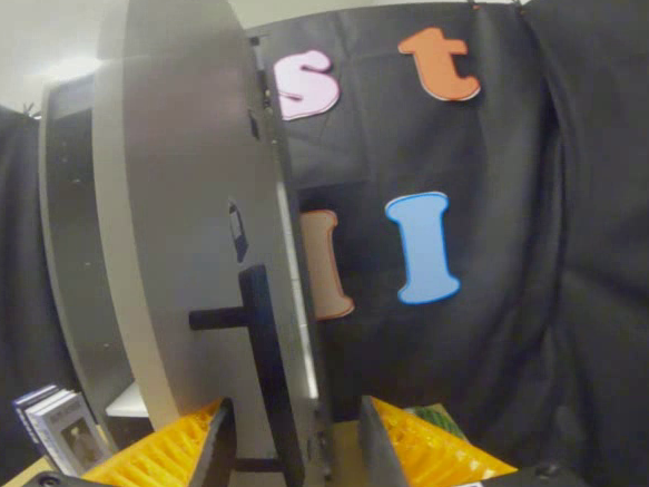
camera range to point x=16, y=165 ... 82.7 cm.
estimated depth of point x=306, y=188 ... 86.6 cm.
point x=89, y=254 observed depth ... 52.2 cm.
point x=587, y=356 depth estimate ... 68.9 cm.
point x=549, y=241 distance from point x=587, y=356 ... 34.5 cm.
